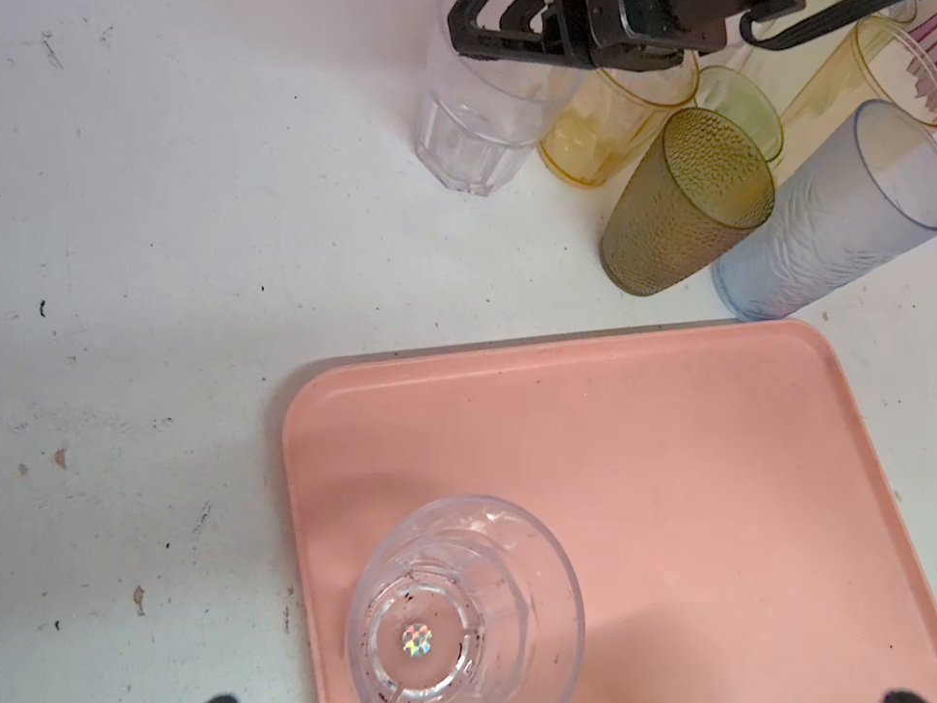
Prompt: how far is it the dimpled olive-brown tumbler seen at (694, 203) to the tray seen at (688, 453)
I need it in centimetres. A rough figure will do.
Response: 14 centimetres.

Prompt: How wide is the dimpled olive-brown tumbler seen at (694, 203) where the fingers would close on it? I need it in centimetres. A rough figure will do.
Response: 7 centimetres.

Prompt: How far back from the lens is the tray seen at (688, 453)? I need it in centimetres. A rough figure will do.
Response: 40 centimetres.

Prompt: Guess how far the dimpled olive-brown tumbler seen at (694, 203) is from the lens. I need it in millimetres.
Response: 341 millimetres.

